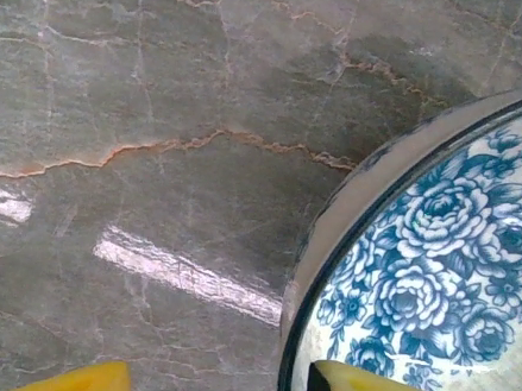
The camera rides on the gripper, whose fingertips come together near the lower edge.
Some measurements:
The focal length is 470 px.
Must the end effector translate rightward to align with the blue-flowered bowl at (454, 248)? yes
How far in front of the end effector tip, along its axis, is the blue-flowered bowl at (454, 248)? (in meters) The blue-flowered bowl at (454, 248): 0.051 m.
